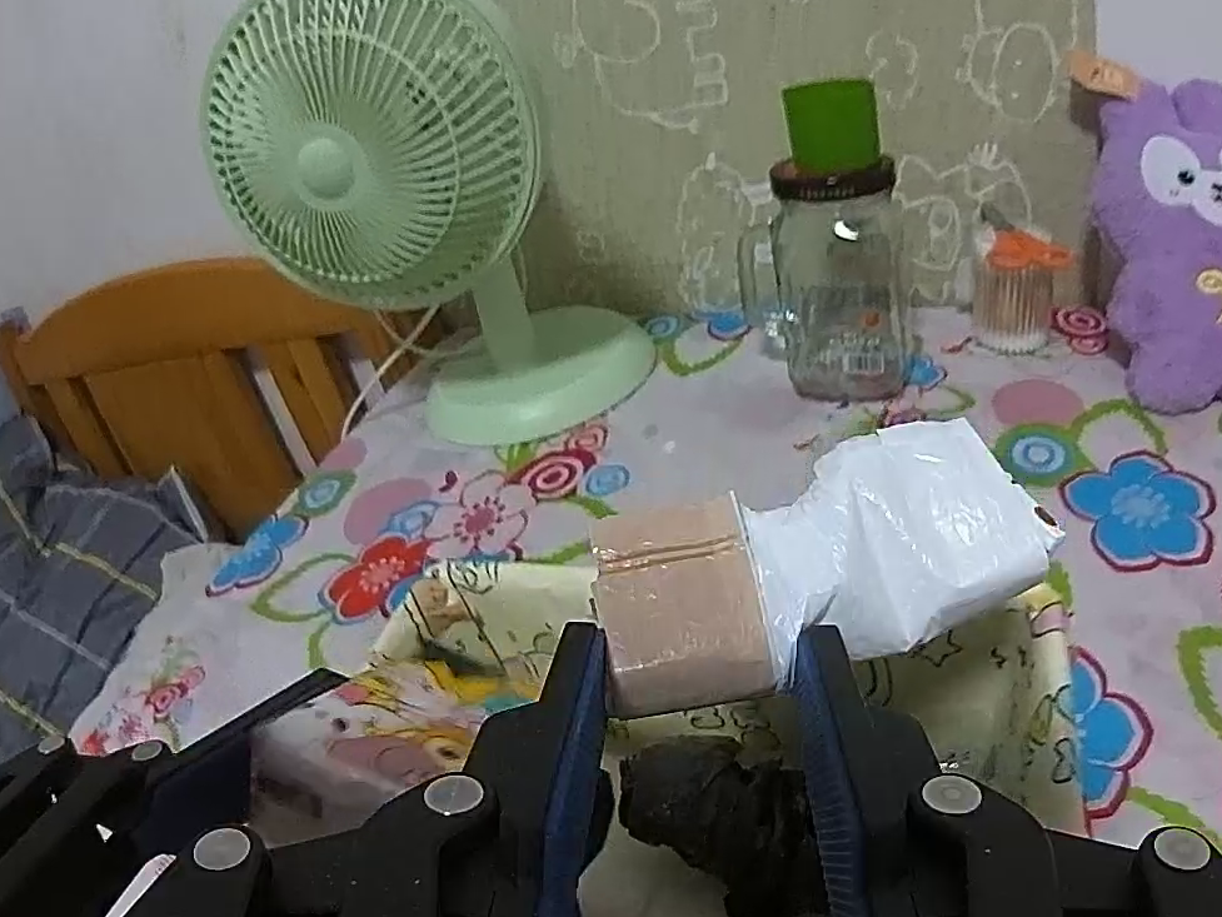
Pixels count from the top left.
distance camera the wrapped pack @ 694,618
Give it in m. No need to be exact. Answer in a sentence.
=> I'd estimate 0.12 m.
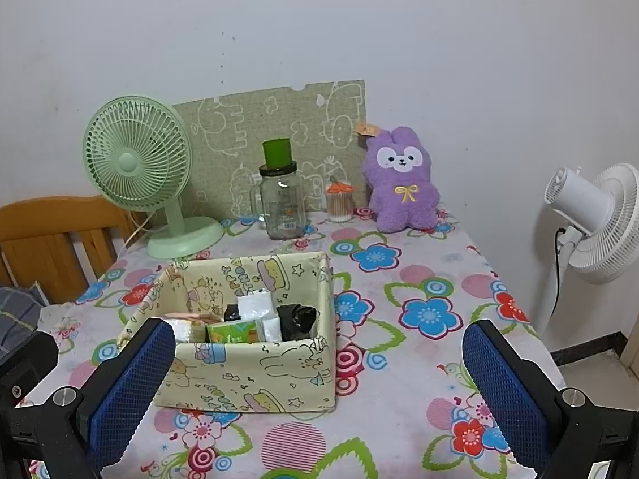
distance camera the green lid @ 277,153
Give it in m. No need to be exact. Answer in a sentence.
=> I'd estimate 0.62 m.
